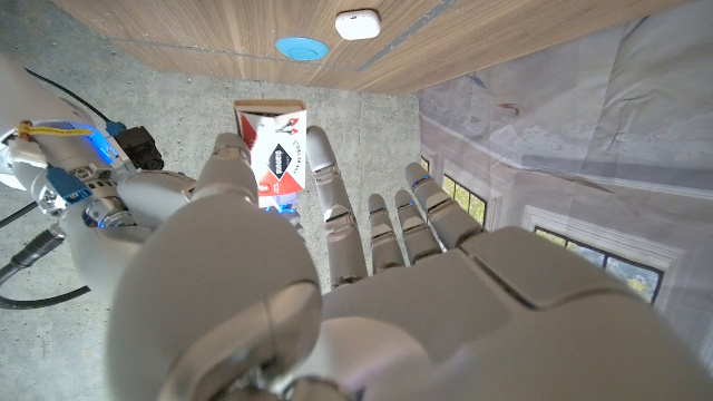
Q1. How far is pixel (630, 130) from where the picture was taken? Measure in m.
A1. Approximately 0.340m.

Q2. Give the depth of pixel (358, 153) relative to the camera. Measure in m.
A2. About 0.872m.

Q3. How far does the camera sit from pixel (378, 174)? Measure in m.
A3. Its depth is about 0.909m.

